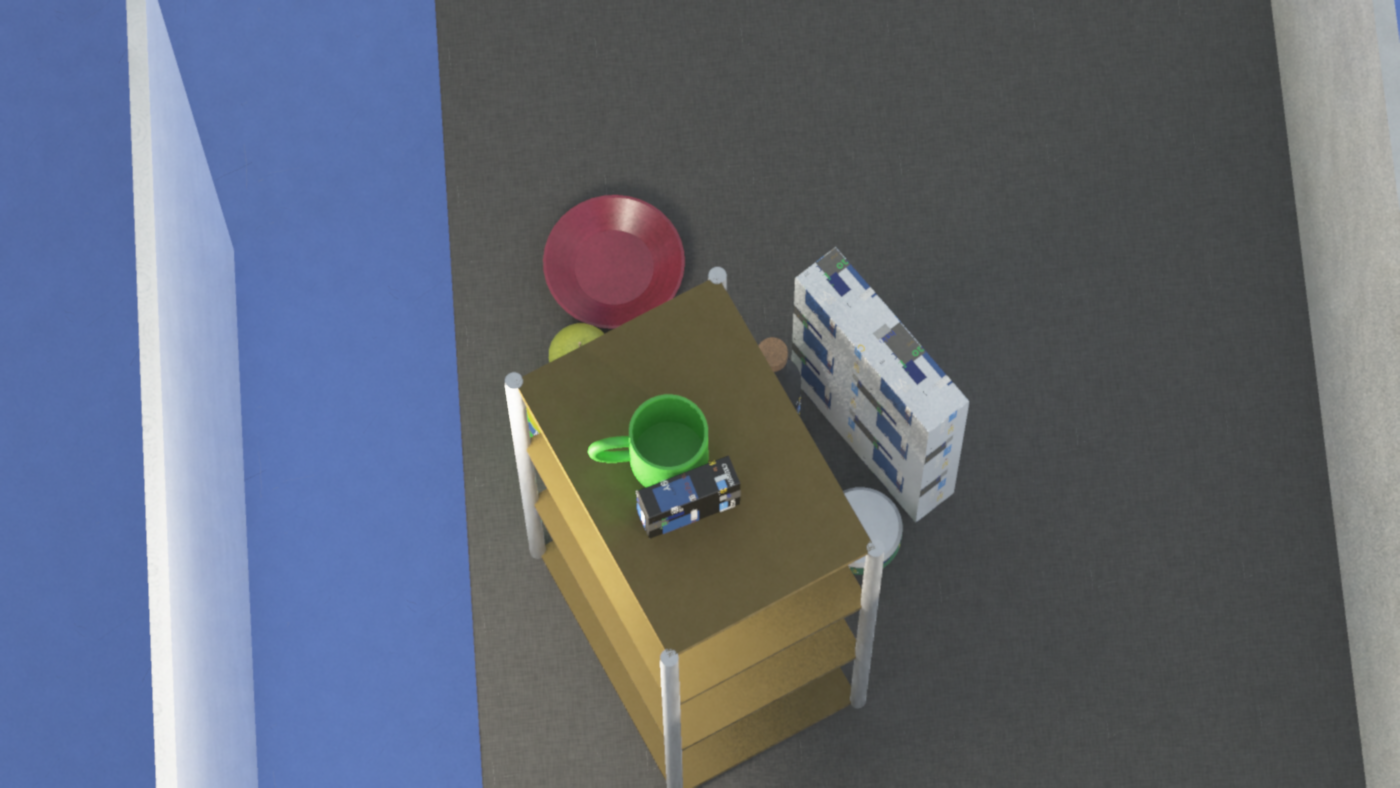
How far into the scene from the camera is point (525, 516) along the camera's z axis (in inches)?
177.36

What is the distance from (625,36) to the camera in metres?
4.814

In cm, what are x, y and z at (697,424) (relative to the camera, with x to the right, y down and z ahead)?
(-0.2, 2.7, 405.1)

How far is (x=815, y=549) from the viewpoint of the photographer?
4052 mm

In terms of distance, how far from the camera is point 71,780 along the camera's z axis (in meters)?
5.390

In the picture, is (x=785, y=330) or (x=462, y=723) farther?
(x=462, y=723)

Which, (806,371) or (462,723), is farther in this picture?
(462,723)

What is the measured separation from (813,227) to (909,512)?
12.90 inches

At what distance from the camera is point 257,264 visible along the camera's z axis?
5587 mm

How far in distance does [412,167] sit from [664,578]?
1.673m

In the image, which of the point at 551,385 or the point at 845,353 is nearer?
the point at 551,385

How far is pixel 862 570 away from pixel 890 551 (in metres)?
0.035

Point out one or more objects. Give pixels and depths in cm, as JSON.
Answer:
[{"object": "box", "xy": [877, 385], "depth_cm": 440.4}]

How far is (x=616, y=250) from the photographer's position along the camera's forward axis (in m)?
4.736

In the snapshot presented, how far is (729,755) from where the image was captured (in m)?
4.567

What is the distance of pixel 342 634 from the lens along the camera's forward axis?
17.858 feet

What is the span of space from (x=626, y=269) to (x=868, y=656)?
563mm

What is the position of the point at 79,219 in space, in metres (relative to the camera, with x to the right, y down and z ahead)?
(-0.766, -0.215, 5.606)
